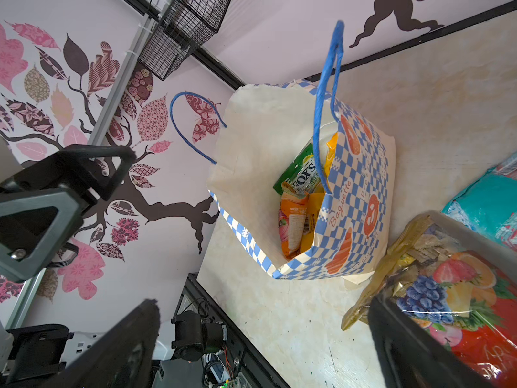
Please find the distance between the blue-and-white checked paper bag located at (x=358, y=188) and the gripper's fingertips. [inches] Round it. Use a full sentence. Measured from the fingertips, the blue-and-white checked paper bag located at (x=358, y=188) is 8 inches away.
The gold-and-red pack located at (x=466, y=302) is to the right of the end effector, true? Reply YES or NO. YES
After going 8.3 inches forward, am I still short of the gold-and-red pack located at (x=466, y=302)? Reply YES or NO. NO
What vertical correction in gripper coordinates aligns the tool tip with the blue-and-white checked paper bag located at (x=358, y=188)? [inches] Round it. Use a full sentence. The TCP, moving up or down in gripper coordinates to center on the blue-and-white checked paper bag located at (x=358, y=188), needs to go 1 inch down.
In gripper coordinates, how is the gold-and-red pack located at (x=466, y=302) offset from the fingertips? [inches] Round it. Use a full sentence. Measured from the fingertips in gripper coordinates, the gold-and-red pack located at (x=466, y=302) lies 8 inches to the right, 5 inches down and 4 inches forward.
